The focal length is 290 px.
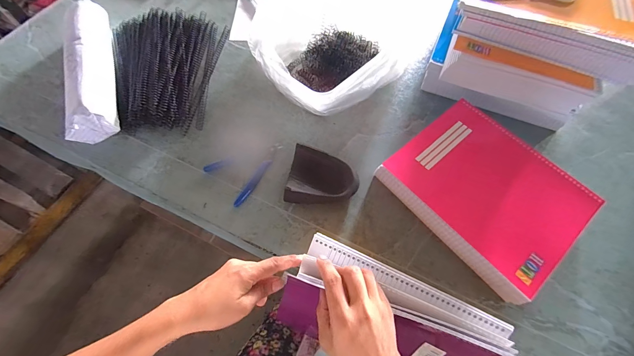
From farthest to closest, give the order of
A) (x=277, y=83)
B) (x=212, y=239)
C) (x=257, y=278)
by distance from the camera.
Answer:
1. (x=212, y=239)
2. (x=277, y=83)
3. (x=257, y=278)

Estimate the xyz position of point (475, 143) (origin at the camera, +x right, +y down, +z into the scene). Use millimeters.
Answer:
(247, -53, 456)

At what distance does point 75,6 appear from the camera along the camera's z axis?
0.576m

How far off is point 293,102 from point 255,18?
19.2 cm

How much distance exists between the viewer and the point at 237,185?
1.495ft

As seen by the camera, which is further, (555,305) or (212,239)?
(212,239)

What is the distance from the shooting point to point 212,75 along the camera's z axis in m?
0.558

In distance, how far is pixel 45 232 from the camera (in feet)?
4.173

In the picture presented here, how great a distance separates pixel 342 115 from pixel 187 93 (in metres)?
0.282

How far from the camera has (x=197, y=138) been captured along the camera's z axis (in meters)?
0.497

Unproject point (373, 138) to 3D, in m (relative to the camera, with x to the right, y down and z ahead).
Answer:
(0.098, -0.068, 0.507)

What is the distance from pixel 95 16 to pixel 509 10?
73.4 cm

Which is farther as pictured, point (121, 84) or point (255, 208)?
point (121, 84)

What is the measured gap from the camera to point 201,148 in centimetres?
48.8

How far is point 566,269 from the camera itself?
41.2 centimetres

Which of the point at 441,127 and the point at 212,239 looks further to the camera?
the point at 212,239

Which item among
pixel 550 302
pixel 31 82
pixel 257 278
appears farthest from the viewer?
pixel 31 82

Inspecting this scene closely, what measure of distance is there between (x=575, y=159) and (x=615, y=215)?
0.343 ft

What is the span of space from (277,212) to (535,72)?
1.457 ft

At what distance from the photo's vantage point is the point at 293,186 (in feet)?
1.396

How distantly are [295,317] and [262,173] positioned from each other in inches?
10.05

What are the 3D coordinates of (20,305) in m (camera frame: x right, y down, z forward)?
(-1.254, 0.539, 1.235)

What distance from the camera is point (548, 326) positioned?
37.8cm
